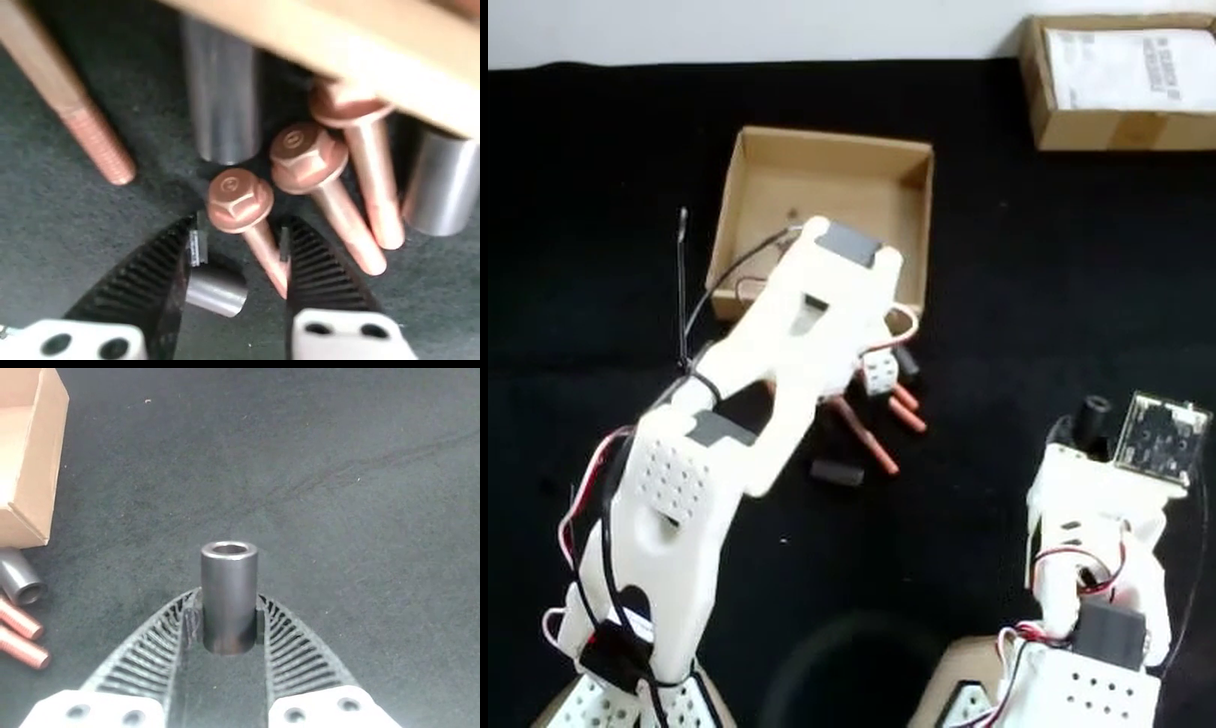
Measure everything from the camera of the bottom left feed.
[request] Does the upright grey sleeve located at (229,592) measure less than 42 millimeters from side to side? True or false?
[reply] true
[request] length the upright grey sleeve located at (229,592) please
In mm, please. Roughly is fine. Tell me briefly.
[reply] The estimated length of the upright grey sleeve located at (229,592) is 39 millimeters.
